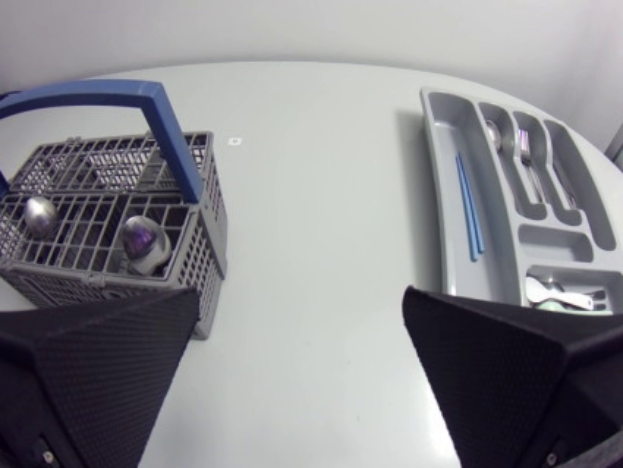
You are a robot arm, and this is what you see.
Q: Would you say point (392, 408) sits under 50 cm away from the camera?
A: Yep.
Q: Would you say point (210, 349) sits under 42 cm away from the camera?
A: Yep.
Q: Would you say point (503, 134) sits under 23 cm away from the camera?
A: Nope.
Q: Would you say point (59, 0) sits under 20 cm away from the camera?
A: Nope.
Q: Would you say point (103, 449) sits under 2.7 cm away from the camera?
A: Nope.
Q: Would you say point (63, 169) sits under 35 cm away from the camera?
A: Yep.
